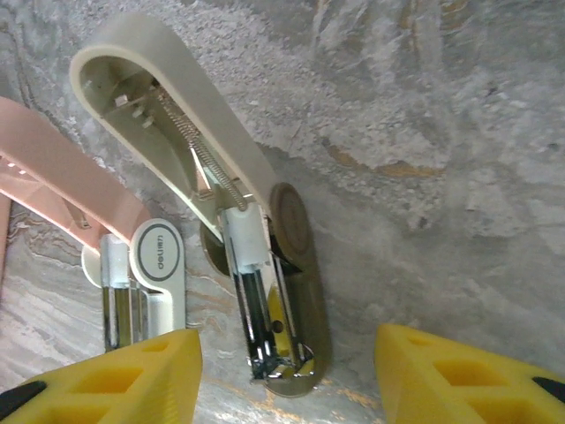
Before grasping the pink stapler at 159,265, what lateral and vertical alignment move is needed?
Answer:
Roughly 1.8 inches to the left and 0.0 inches up.
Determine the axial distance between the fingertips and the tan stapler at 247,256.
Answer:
Around 0.7 inches forward.
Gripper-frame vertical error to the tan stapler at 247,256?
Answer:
Looks like 0.6 inches up.
